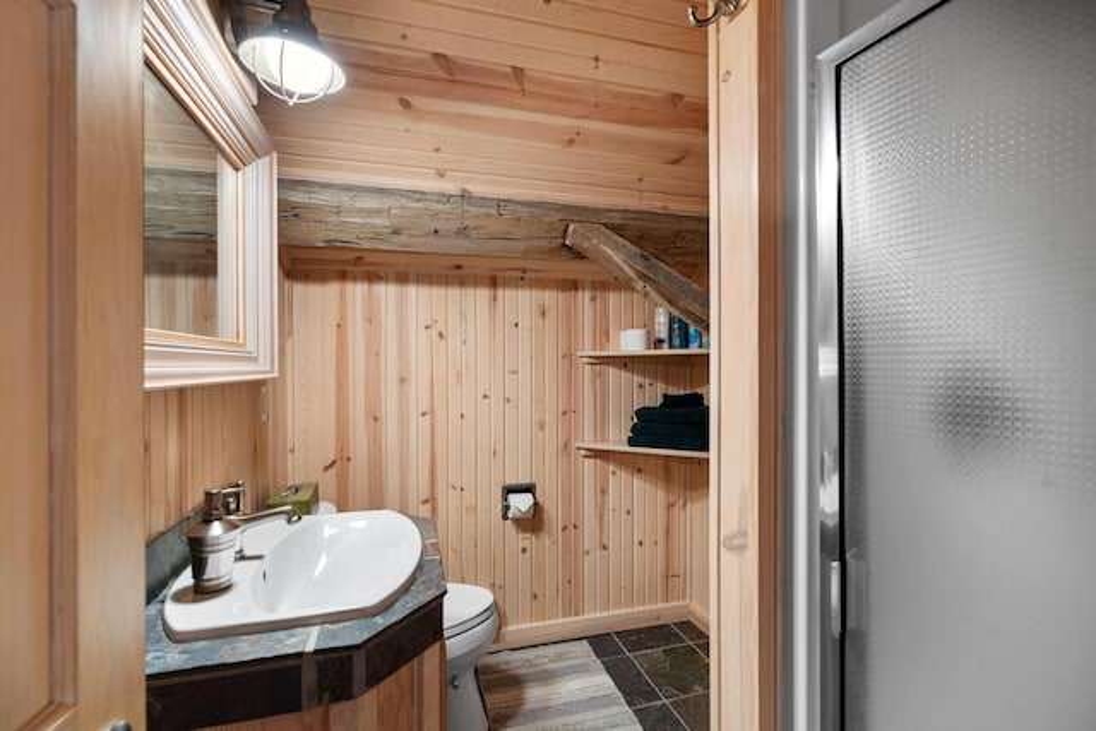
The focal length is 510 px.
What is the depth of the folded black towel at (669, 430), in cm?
238.3
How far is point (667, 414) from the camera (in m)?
2.383
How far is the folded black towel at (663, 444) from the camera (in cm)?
236.7
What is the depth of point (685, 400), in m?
2.455
